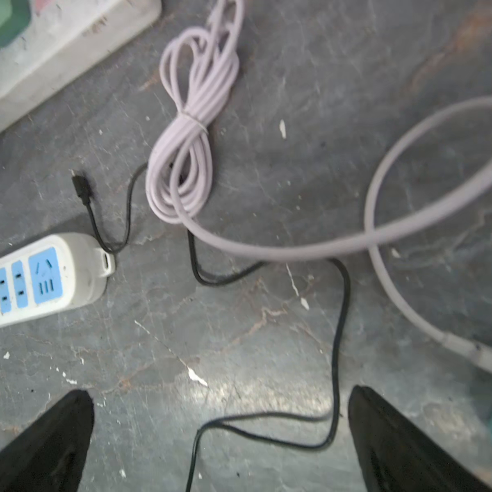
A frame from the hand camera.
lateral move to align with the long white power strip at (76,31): 0.098 metres to the left
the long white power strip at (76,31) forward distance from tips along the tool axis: 0.160 metres
